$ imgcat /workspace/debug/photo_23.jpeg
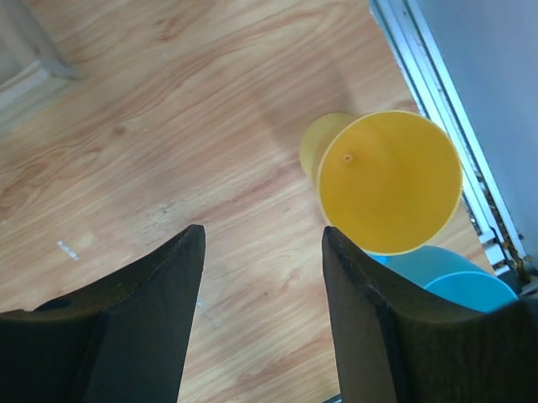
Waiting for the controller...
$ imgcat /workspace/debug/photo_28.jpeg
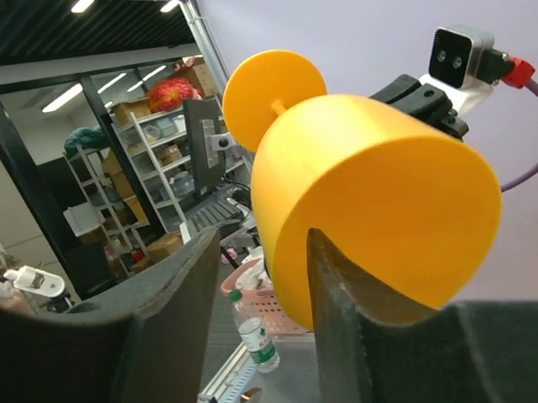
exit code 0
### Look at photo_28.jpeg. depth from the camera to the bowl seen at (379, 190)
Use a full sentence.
Along the camera's viewing axis, the bowl seen at (379, 190) is 122 millimetres out.

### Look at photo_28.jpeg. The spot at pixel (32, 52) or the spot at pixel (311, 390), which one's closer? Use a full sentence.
Of the spot at pixel (311, 390) and the spot at pixel (32, 52), the one in front from the camera's view is the spot at pixel (311, 390).

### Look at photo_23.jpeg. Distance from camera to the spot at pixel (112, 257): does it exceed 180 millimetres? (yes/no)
Yes.

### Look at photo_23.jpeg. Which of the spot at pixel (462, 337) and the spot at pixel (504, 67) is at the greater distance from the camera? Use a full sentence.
Comparing the spot at pixel (504, 67) and the spot at pixel (462, 337), the more distant object is the spot at pixel (504, 67).

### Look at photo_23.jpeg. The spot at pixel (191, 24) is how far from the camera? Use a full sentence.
The spot at pixel (191, 24) appears at a camera distance of 341 millimetres.

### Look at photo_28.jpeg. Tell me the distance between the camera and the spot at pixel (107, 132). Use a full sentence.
Judging by eye, the spot at pixel (107, 132) is 4177 millimetres from the camera.

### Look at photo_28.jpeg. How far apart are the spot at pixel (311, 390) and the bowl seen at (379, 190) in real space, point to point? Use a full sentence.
distance from the spot at pixel (311, 390) to the bowl seen at (379, 190) is roughly 840 millimetres

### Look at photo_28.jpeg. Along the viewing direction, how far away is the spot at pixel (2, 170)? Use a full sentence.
The camera's distance to the spot at pixel (2, 170) comes out to 3681 millimetres.

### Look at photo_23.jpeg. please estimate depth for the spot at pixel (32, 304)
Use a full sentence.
The spot at pixel (32, 304) is at a depth of 405 millimetres.

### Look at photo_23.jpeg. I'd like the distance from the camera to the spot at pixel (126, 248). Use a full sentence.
From where the picture was taken, the spot at pixel (126, 248) is about 391 millimetres away.

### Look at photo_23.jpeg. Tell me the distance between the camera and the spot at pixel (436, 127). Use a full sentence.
The spot at pixel (436, 127) sits 201 millimetres from the camera.

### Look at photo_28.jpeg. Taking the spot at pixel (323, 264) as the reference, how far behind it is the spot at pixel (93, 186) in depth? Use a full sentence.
With the spot at pixel (323, 264) set to zero depth, the spot at pixel (93, 186) sits at 4199 millimetres.

